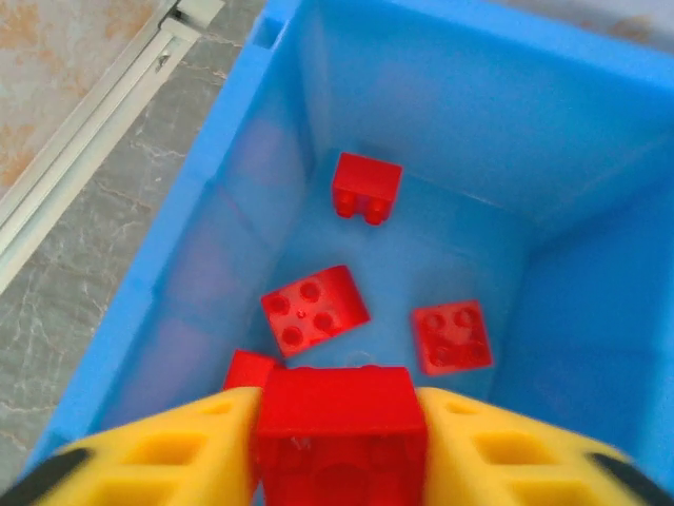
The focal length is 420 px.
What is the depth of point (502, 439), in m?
0.07
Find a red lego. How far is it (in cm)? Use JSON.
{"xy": [342, 406], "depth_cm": 7.9}
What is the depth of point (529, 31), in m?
0.13
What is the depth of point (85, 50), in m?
0.29
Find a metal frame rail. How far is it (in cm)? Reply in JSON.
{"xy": [95, 137], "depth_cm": 25.9}
